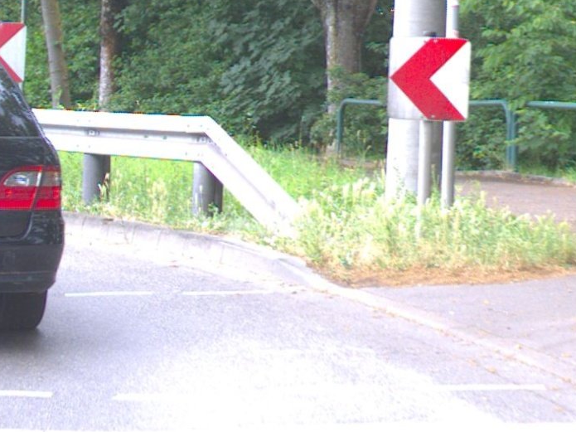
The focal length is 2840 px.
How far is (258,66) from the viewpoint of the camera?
4330 cm

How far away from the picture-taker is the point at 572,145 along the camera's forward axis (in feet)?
105

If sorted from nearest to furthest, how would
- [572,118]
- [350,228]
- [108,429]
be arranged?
1. [108,429]
2. [350,228]
3. [572,118]

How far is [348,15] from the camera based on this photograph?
3993 cm

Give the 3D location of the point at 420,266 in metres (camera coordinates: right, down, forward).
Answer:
(0.76, 0.29, 16.31)

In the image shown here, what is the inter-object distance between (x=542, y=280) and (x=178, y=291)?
207 cm

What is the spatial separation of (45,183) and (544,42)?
22.0 metres

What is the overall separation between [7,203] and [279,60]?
30373 millimetres

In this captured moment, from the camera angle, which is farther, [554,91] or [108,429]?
[554,91]

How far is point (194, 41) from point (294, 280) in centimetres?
2962

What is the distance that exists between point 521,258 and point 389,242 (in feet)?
2.56

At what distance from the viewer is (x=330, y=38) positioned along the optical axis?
4246 centimetres

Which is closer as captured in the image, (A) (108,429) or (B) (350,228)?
(A) (108,429)

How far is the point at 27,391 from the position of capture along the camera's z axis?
12183 millimetres

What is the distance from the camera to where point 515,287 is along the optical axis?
15982 millimetres

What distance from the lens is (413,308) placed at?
15011mm

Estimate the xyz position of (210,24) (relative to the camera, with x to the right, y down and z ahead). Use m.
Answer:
(-1.24, -3.06, 45.61)

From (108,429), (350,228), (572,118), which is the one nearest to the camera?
(108,429)

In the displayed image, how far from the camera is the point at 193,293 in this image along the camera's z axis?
52.8ft

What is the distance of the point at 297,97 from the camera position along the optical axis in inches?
1707

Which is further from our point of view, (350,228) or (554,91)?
(554,91)

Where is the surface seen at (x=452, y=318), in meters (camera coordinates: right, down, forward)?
(0.84, 0.53, 14.59)

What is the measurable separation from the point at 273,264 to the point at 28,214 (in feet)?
14.7
